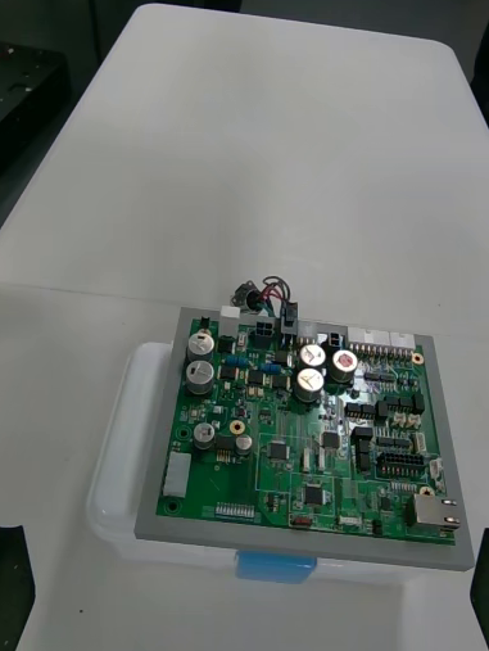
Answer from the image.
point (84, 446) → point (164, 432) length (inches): 7.0
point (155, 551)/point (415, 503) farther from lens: point (155, 551)
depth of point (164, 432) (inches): 12.4
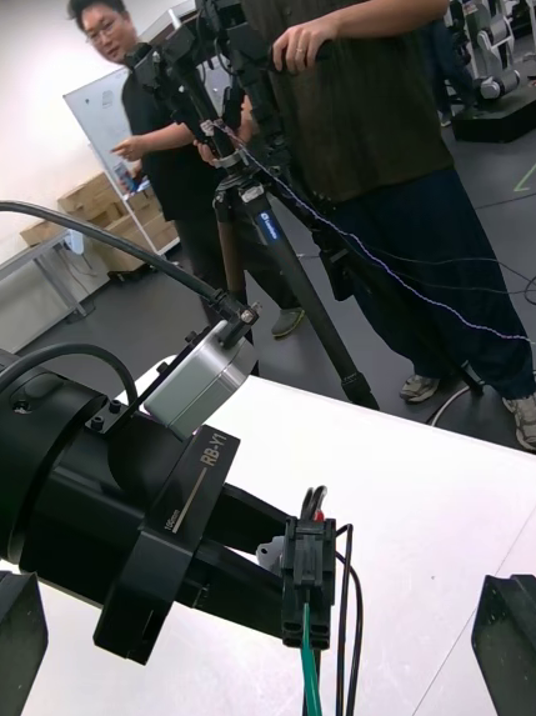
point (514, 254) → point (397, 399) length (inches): 37.4
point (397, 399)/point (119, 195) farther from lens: point (119, 195)
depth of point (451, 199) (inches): 46.7
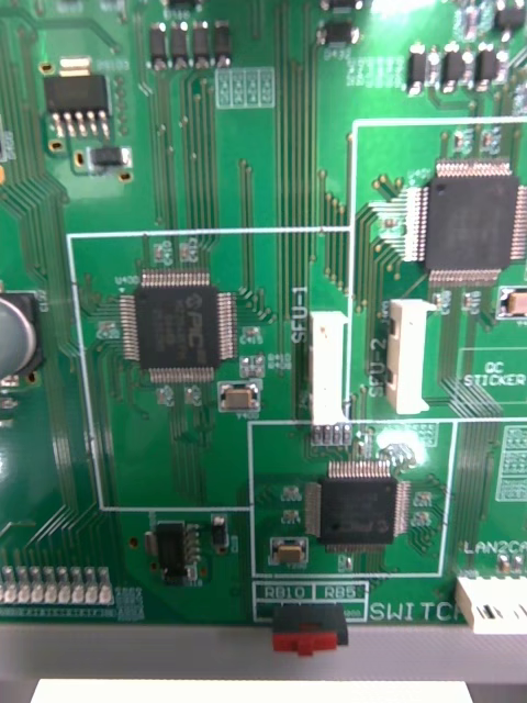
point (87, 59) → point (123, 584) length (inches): 2.6
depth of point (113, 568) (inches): 2.4
